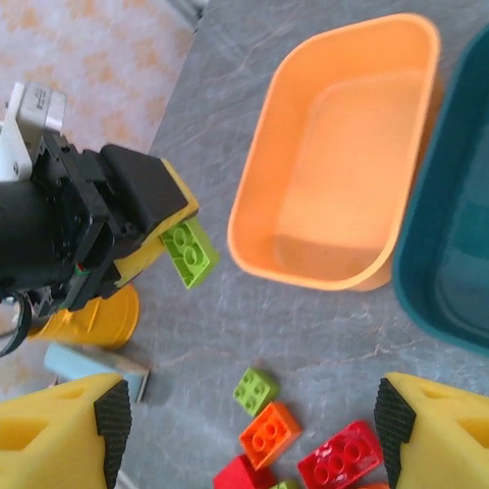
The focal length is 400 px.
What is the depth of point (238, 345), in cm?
41.5
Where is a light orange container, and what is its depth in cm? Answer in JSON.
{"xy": [349, 114], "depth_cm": 41.3}
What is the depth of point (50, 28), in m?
0.570
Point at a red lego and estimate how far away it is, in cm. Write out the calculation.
Position in the image: (238, 474)
Edges: (221, 471), (270, 471)
Size in the image = 270 - 221 = 49 px
Physical size ≈ 4.3 cm
Depth = focal length * physical size / size in the image = 400 * 4.3 / 49 = 35.1 cm
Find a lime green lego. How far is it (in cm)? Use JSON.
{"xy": [186, 241], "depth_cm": 26.2}
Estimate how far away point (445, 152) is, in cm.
29.4
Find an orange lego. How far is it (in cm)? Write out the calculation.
Position in the image: (274, 430)
Edges: (248, 456), (289, 414)
Size in the image = sqrt((289 - 248)^2 + (456 - 414)^2) = 59 px
Physical size ≈ 5.2 cm
Depth = focal length * physical size / size in the image = 400 * 5.2 / 59 = 35.3 cm
